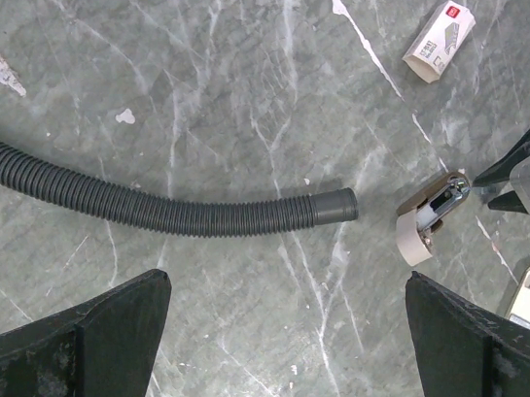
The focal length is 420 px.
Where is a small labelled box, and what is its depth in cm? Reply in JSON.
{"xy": [433, 49], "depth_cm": 31.2}
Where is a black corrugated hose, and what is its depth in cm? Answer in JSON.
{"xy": [41, 180], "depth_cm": 26.0}
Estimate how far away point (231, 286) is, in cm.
31.2
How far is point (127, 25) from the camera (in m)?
0.291
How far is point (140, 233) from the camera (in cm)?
29.9
